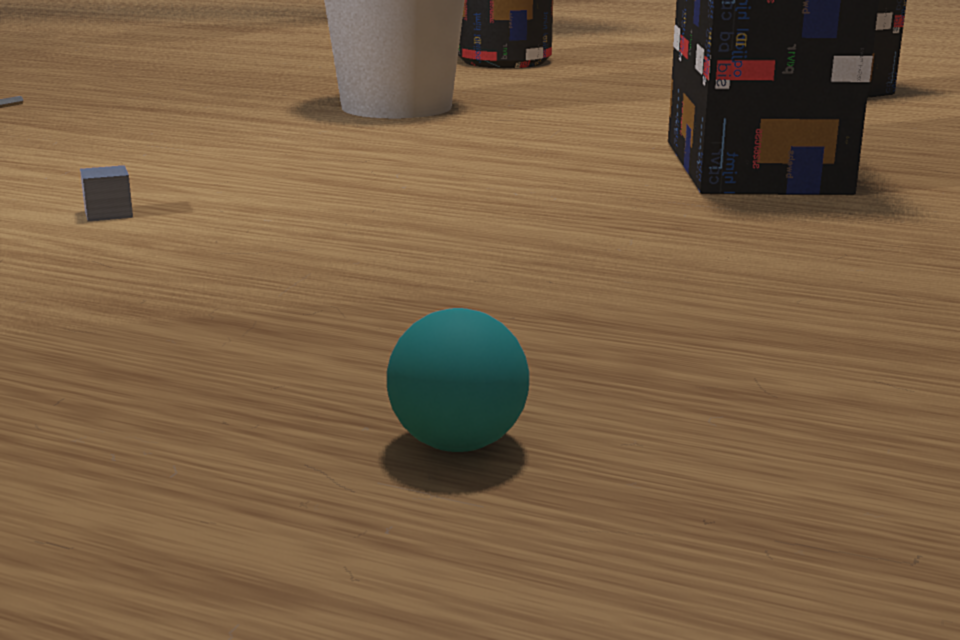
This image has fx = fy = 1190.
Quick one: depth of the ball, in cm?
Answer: 25.6 centimetres
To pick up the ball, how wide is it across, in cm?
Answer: 3.2 centimetres
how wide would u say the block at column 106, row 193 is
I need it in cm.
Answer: 1.7 centimetres
